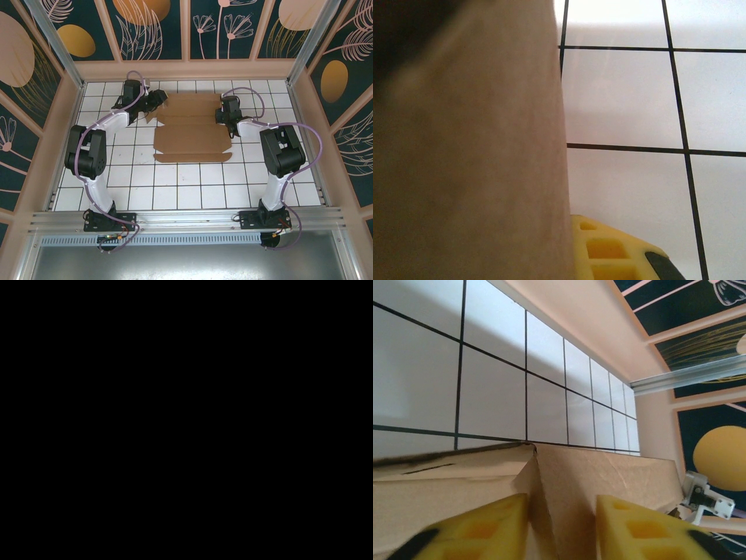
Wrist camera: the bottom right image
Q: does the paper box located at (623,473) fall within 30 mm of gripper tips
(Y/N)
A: N
